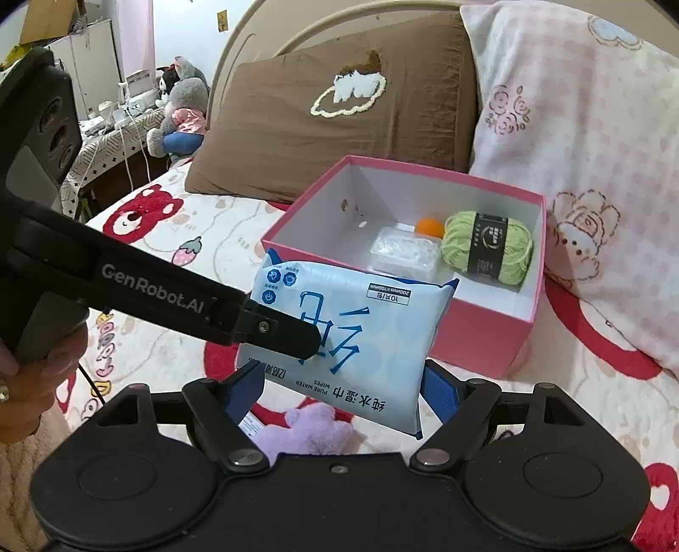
[INFO] point (139,146) z-depth: 100.2 cm
[INFO] camera proximity point (387,432) vs point (467,233): point (387,432)
[INFO] point (127,76) depth (from camera): 96.5 cm
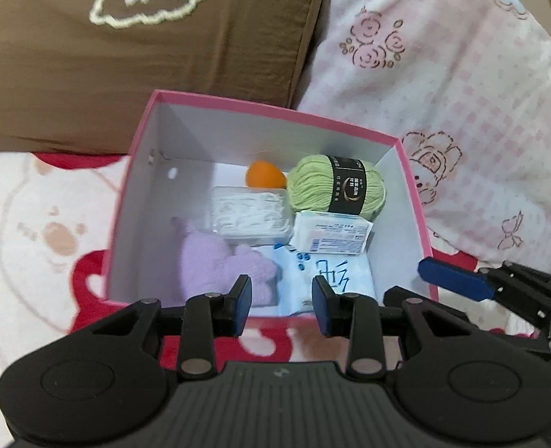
[INFO] point (294,122) z-depth: 28.7 cm
[INFO] point (484,67) depth (from camera): 24.6 cm
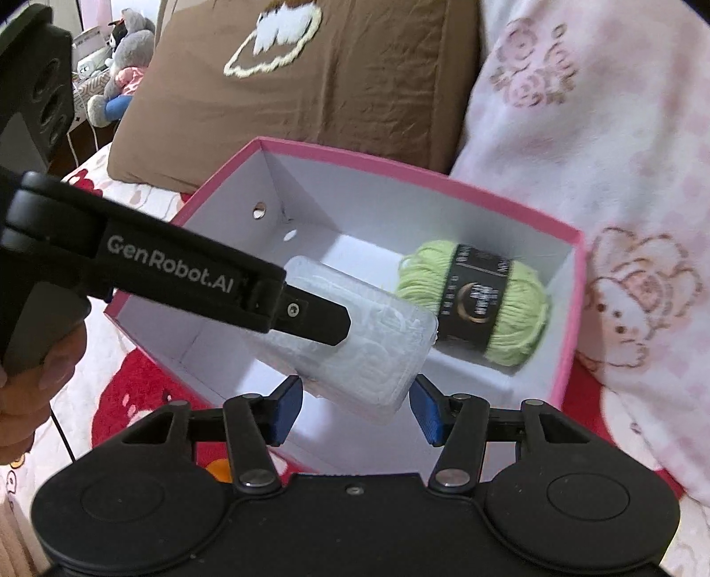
[INFO] point (470,160) z-depth: 23.2 cm
[INFO] point (556,283) depth (from camera): 20.4 cm
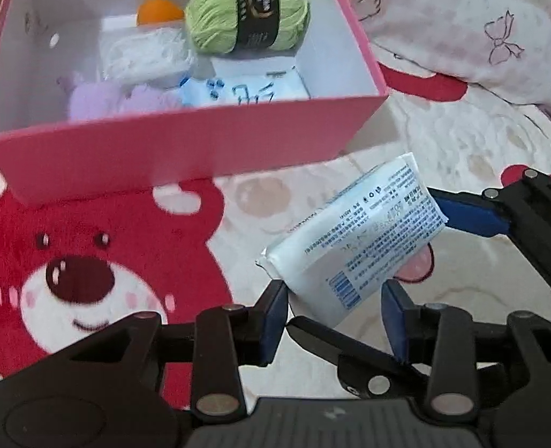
[INFO] point (440,13) z-depth: 38.7 cm
[INFO] point (178,226) depth (from camera): 30.4 cm
